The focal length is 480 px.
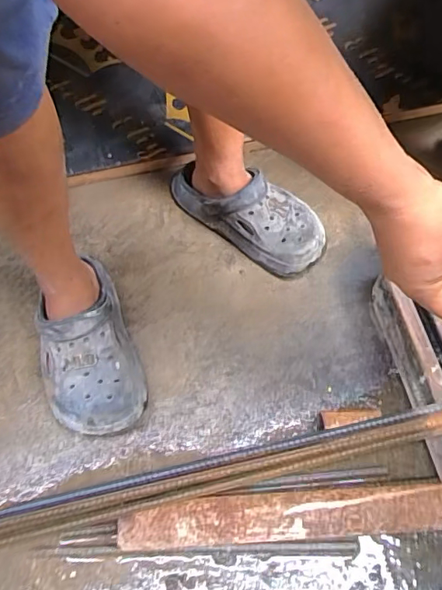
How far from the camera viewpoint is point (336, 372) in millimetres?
675

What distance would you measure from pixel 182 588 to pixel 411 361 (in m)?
0.386

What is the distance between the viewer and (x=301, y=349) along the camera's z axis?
69.3cm

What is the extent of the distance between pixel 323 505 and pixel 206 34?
20.01 inches

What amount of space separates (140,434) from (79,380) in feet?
0.355

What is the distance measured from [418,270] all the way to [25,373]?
0.567m

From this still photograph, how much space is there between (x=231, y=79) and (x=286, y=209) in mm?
513

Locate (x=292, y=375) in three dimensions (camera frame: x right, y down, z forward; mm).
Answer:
(100, 110, 676)

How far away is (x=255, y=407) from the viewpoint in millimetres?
661

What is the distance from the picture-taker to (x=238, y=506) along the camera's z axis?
56.5cm

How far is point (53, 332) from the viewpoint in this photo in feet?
2.093

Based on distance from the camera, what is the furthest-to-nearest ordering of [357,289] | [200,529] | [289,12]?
[357,289] > [200,529] > [289,12]

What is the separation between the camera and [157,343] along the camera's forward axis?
0.710 m

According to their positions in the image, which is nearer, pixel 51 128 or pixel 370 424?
pixel 51 128

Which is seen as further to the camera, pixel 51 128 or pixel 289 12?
pixel 51 128

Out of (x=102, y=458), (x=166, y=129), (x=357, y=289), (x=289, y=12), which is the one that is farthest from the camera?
(x=166, y=129)

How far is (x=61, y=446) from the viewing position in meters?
0.653

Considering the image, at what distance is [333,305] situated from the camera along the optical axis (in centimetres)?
72.2

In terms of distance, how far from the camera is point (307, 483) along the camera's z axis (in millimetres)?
608

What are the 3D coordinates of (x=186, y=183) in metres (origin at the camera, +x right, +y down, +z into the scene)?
(-0.057, -0.185, 0.793)

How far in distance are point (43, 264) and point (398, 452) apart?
0.502m

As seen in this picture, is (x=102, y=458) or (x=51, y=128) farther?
(x=102, y=458)

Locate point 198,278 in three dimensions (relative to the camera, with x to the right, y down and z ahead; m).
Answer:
(-0.035, -0.026, 0.761)
